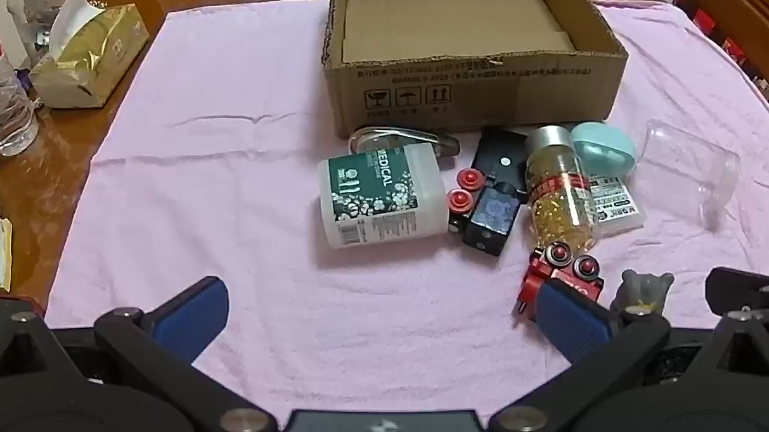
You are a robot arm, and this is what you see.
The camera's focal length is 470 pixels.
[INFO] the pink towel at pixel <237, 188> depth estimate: 0.36 m
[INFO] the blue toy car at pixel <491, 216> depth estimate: 0.31 m
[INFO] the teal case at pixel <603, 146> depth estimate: 0.34 m
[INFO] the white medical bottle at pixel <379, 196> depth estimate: 0.30 m
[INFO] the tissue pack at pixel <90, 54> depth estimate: 0.42 m
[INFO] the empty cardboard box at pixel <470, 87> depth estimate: 0.36 m
